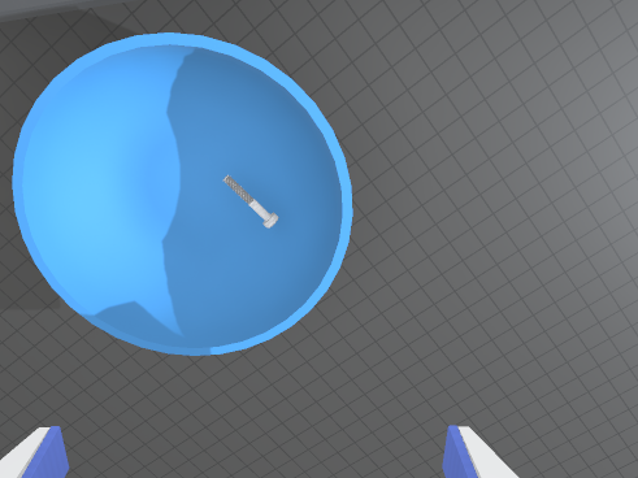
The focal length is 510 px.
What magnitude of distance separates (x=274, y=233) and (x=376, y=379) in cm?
8.1

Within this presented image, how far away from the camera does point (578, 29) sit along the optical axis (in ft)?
0.549

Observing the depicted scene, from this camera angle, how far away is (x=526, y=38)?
0.168m

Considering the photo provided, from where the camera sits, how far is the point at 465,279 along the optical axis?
0.660 feet

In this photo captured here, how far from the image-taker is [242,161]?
0.176 meters

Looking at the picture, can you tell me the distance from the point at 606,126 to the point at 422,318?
0.095 meters

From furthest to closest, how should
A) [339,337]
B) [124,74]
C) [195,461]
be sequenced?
[195,461]
[339,337]
[124,74]

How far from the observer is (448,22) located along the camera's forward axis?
0.165m

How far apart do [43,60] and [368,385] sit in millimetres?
175

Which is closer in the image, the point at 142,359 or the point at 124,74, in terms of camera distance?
the point at 124,74

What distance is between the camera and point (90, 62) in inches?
5.24

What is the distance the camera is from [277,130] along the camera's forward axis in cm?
16.8

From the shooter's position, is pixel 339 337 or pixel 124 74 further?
pixel 339 337

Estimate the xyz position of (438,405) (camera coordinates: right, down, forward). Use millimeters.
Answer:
(51, 72, 224)

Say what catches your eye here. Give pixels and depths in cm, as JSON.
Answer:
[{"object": "bowl", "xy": [166, 200], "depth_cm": 18.0}, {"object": "bolt", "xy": [252, 203], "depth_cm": 17.6}]

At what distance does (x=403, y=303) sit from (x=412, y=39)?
0.098m

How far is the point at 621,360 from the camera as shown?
0.218 m

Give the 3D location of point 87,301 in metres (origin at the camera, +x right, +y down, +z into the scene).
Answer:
(-0.076, 0.021, 0.164)
